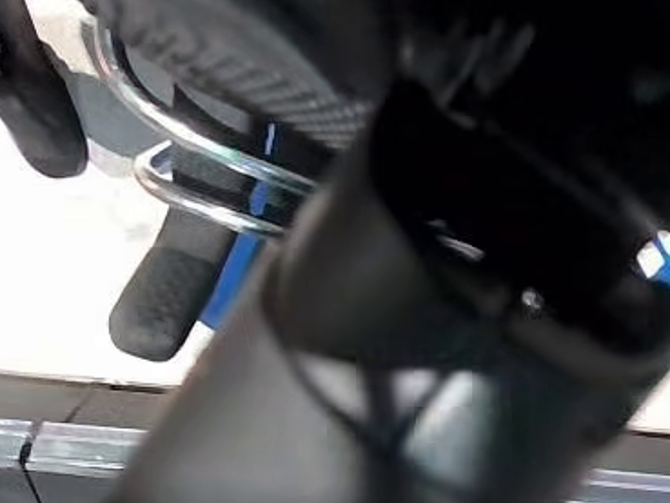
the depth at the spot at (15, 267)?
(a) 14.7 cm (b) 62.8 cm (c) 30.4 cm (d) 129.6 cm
b
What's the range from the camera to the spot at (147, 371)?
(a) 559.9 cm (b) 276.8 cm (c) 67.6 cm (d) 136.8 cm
c
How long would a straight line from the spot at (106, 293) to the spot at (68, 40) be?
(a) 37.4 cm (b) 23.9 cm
b
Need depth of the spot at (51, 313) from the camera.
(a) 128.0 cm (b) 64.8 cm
b
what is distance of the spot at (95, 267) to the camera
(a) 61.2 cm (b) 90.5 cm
a
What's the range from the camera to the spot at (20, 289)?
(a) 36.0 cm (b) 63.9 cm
b
